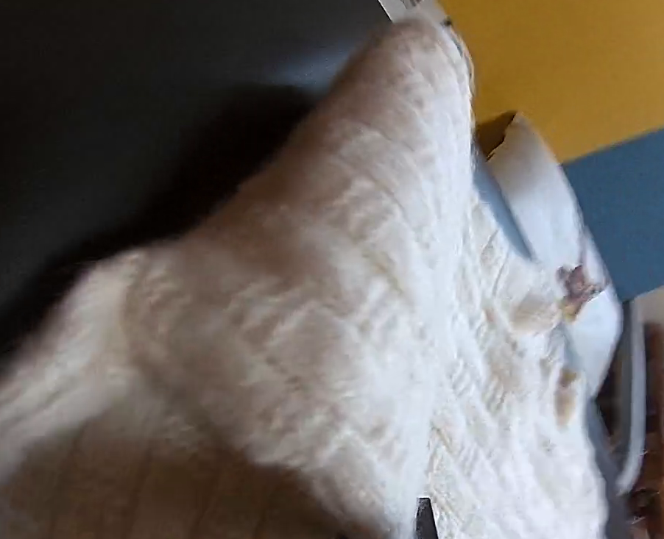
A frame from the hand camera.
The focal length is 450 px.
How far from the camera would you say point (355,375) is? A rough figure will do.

4in

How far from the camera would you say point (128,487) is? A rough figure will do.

3in

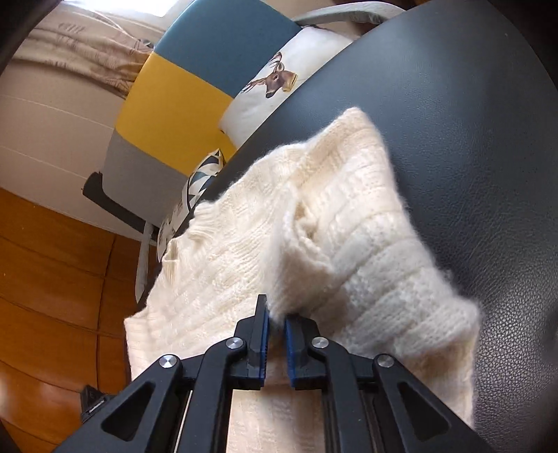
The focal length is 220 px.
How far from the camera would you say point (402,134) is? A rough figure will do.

4in

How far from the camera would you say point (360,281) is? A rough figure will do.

3in

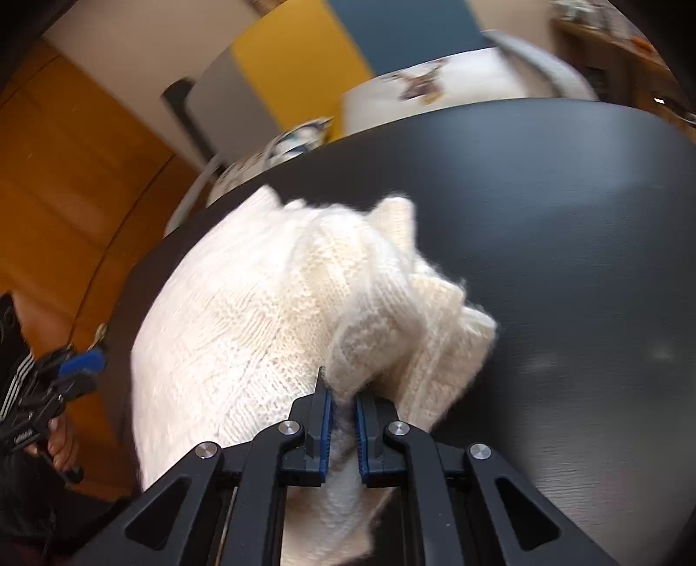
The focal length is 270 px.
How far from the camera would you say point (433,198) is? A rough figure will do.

7in

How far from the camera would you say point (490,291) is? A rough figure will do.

5in

